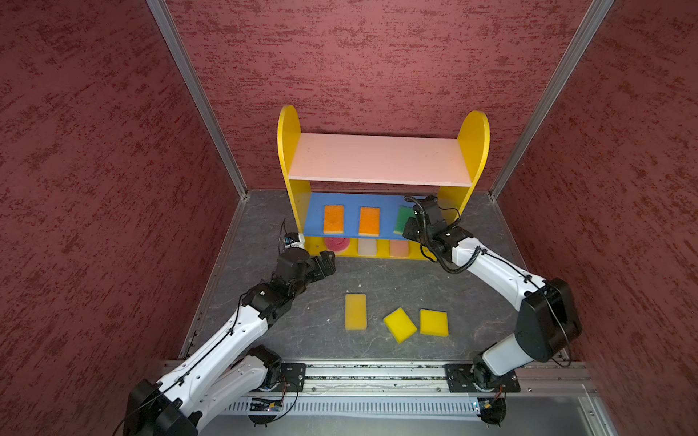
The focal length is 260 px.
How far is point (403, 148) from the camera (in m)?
0.79
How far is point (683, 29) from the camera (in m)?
0.55
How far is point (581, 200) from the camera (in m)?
0.80
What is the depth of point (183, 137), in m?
0.85
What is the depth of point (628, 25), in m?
0.67
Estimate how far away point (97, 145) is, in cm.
57.0
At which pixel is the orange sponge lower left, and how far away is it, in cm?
(368, 217), 93.7 cm
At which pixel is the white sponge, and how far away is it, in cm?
(366, 247), 99.6 cm
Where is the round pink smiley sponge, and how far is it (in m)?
(337, 244), 0.998 m
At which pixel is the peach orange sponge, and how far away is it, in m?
(397, 248), 1.001 m
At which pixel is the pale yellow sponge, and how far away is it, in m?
(355, 306), 0.879 m
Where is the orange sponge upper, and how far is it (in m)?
(333, 215), 0.939 m
